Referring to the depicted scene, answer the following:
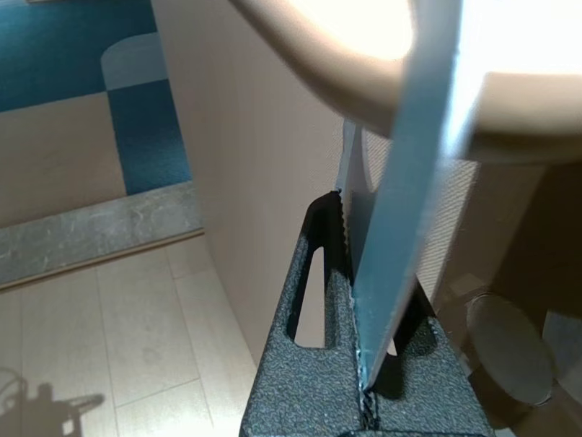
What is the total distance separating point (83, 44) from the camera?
2.315 metres

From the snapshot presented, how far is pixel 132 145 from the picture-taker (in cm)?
172.5

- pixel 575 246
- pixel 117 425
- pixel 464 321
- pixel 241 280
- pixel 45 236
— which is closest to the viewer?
pixel 575 246

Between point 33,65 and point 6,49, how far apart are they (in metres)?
0.275

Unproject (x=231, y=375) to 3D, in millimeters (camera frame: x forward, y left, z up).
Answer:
(1067, 137, -362)

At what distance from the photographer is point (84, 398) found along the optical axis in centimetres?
106.3

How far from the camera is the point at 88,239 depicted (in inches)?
54.58

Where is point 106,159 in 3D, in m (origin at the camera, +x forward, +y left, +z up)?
(1.650, 0.648, 0.204)

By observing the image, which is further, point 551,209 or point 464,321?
point 464,321

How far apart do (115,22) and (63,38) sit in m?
0.276

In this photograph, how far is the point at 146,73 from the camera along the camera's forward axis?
2073 mm

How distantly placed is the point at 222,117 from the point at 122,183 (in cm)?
112.5

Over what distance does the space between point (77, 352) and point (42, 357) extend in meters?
0.085

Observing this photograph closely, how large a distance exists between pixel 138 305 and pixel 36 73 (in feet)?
4.769

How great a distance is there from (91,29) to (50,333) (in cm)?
182.0

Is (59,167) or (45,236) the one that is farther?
(59,167)

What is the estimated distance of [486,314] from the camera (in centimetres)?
14.8

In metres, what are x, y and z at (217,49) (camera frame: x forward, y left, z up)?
(0.465, 0.072, 0.166)

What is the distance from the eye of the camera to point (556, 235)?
0.115 meters

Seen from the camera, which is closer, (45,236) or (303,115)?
(303,115)

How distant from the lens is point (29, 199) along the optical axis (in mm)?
1526

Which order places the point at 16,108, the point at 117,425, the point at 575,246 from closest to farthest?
1. the point at 575,246
2. the point at 117,425
3. the point at 16,108

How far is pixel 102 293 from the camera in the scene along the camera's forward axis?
4.154ft
